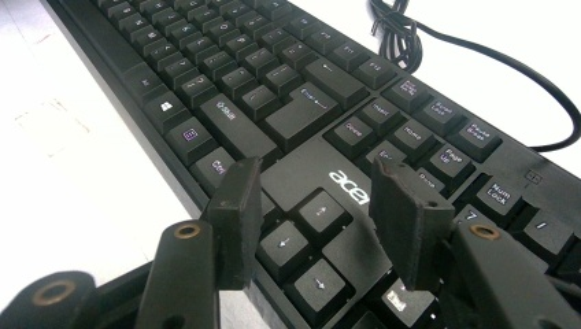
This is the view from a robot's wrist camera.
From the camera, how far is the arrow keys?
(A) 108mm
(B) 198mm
(A) 108mm
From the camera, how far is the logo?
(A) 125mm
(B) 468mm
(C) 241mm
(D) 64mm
(A) 125mm
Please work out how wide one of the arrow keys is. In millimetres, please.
18mm
